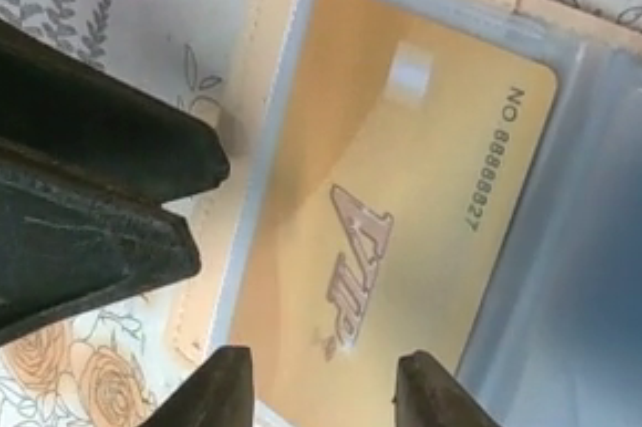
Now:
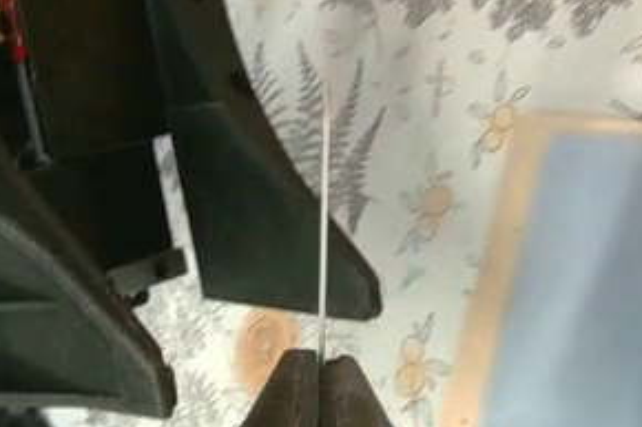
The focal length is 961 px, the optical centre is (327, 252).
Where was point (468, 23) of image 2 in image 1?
out of view
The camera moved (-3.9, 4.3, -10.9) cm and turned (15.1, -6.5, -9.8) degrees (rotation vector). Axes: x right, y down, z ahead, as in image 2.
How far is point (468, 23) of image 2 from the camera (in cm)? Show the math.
In image 1: out of view, so can't triangulate
Depth by eye ≈ 33.2 cm
